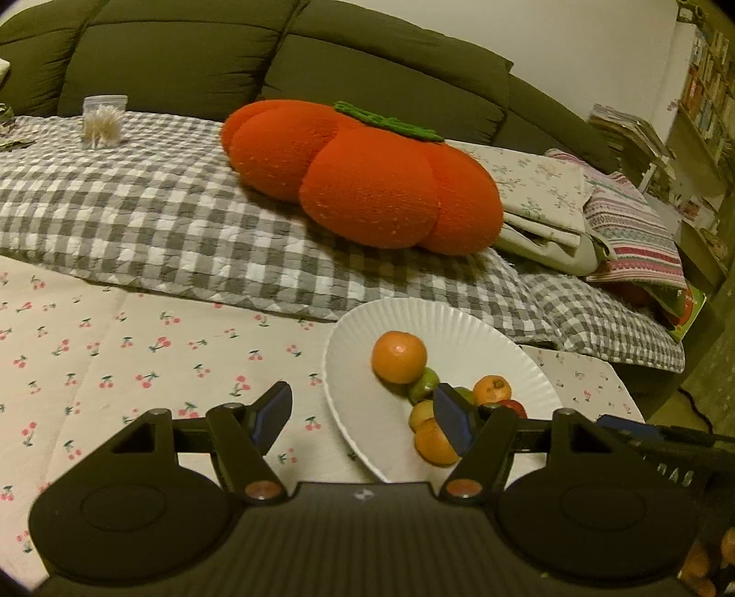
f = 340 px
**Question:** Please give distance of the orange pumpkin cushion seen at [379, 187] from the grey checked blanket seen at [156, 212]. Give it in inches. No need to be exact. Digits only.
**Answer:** 8

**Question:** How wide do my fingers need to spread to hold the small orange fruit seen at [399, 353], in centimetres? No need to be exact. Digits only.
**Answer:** 4

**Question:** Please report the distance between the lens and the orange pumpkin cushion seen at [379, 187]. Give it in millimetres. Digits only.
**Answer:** 280

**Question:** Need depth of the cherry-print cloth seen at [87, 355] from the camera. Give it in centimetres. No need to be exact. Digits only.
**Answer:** 19

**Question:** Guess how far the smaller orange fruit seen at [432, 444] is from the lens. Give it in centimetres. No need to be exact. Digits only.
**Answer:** 20

